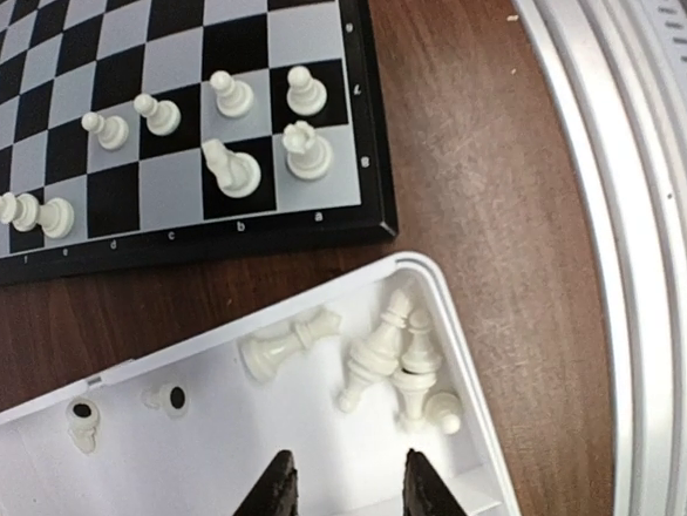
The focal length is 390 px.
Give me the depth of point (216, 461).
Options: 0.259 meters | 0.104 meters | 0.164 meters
0.164 meters
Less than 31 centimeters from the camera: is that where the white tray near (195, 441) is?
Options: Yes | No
Yes
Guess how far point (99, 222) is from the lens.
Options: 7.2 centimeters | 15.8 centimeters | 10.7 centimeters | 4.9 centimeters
15.8 centimeters
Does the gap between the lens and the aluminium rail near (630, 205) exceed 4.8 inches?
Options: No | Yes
Yes
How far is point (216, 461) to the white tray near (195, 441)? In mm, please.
14 millimeters
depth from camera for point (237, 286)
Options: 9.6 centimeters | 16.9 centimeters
16.9 centimeters
